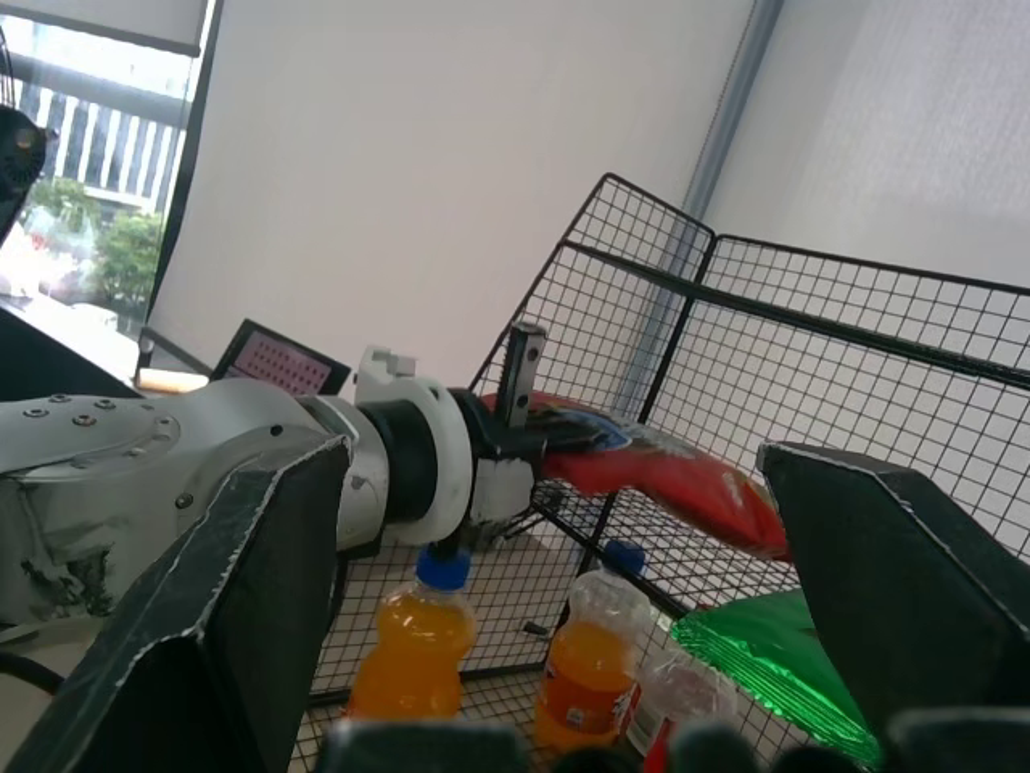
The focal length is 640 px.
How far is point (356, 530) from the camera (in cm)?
22.3
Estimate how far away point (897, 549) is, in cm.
7.1
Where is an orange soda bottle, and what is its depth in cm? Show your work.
Location: (406, 680)
Edge pixels: (379, 628), (469, 648)
Size in the image = √((469 - 379)² + (648 - 628)²) = 92 px
Real size ≈ 5.0 cm
Depth = focal length · real size / size in the image = 640 · 5.0 / 92 = 34.8 cm
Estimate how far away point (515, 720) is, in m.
0.43
